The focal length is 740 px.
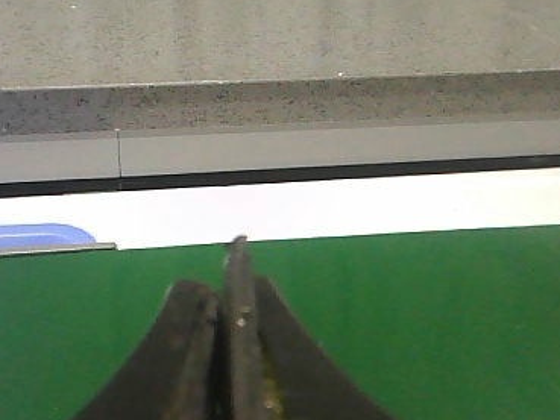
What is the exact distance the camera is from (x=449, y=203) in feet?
2.015

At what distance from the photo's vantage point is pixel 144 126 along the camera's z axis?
57.2 cm

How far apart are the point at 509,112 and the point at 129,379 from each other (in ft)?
1.925

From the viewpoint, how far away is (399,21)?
0.712 metres

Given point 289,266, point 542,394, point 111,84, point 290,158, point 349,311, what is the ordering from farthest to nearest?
point 290,158, point 111,84, point 289,266, point 349,311, point 542,394

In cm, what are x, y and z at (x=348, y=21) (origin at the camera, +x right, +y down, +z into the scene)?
(6.5, -18.0, 70.8)

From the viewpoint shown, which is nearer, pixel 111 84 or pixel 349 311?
pixel 349 311

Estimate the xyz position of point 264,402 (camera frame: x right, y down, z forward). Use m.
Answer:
(-0.002, 0.020, 0.080)

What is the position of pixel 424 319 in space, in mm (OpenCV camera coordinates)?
(72, 54, 387)

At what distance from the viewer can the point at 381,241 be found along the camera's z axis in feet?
1.444

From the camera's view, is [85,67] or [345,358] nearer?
[345,358]

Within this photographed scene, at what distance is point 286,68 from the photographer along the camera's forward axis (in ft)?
1.953

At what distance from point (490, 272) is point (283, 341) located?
348 millimetres

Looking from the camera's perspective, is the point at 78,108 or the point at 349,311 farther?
the point at 78,108

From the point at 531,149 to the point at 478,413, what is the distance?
0.367 metres

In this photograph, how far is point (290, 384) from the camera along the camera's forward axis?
3.29 inches

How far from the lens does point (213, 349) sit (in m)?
0.102

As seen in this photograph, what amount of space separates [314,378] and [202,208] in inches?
19.91

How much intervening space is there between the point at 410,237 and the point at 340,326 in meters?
0.091

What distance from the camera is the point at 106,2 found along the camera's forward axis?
28.55 inches

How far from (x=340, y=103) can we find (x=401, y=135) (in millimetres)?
63

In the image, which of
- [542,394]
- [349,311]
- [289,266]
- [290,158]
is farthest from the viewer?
[290,158]

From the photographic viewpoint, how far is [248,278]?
11.3 cm
